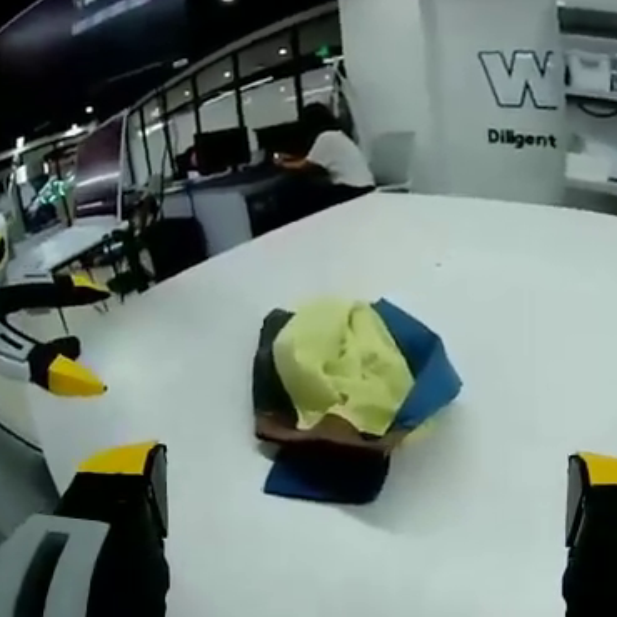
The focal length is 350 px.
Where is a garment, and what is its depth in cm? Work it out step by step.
Location: (336, 150)
Edges: (328, 178), (358, 148)
Size in the image = √((358 − 328)² + (178 − 148)²) = 42 px
Physical size ≈ 27.3 cm
Distance = focal length × physical size / size in the image = 350 × 27.3 / 42 = 227.5 cm
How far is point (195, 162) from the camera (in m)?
2.516
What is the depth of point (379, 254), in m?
0.652
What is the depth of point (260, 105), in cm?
365.8
